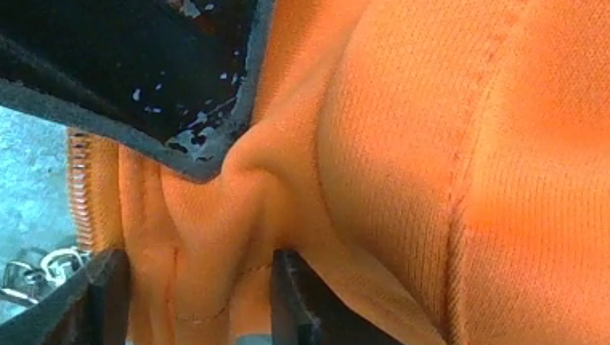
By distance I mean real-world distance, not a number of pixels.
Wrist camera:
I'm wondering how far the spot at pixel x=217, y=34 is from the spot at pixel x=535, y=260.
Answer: 6.6 centimetres
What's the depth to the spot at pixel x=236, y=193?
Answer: 13.6 centimetres
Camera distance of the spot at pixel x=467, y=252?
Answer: 11.8 centimetres
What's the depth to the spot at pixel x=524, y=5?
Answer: 11.1 centimetres
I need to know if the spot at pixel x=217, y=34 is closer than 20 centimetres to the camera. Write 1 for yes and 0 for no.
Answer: 1
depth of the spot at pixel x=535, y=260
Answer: 12.3 centimetres
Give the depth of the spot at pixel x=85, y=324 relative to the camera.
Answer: 11.4 centimetres
